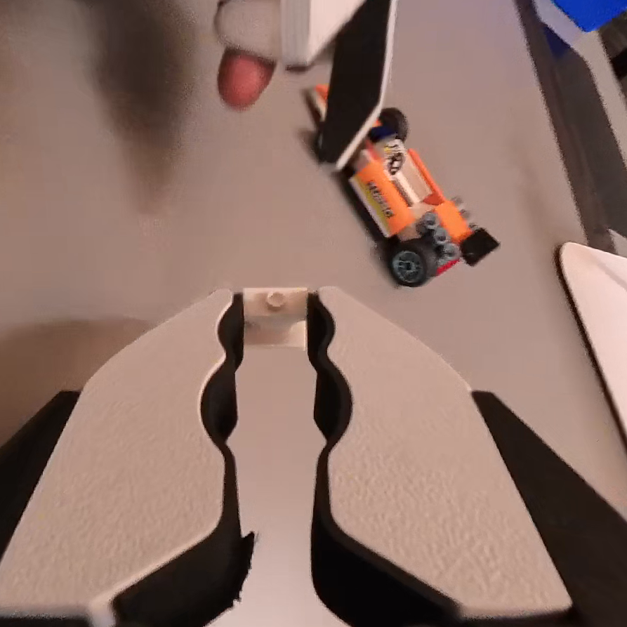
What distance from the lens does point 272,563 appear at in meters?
0.17

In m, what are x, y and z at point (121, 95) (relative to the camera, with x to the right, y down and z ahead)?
(-0.072, -0.079, 0.206)

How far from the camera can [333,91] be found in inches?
6.50

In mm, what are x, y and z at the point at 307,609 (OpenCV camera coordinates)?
(-3, 90, 169)

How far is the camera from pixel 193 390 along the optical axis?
93mm

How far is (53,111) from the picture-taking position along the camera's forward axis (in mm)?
184

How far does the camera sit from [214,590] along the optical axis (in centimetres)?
7.1

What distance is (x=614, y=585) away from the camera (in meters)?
0.07

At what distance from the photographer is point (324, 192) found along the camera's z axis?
258 mm

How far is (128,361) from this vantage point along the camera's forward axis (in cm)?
10.0

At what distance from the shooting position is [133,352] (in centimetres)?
10.2
